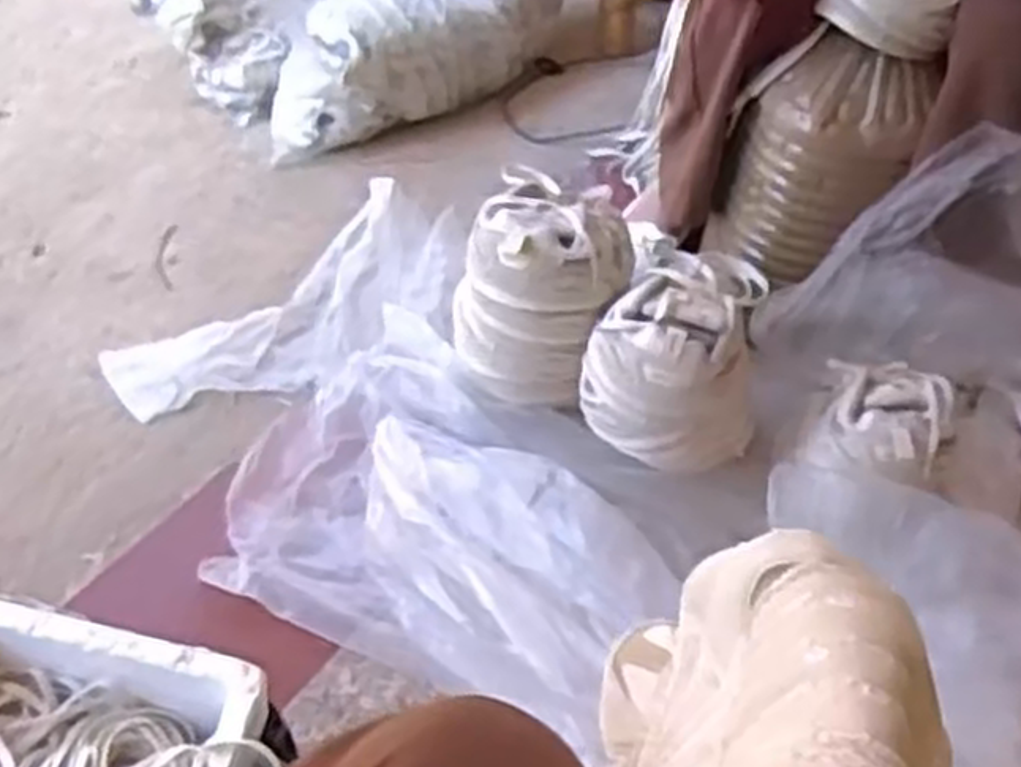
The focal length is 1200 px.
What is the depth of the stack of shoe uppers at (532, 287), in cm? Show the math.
Opposite edges: (568, 192), (506, 402)
True size ≈ 21.5 cm
Size in the image = √((568 - 506)² + (402 - 192)²) = 219 px
Depth = focal length · true size / size in the image = 1200 · 21.5 / 219 = 117.8 cm
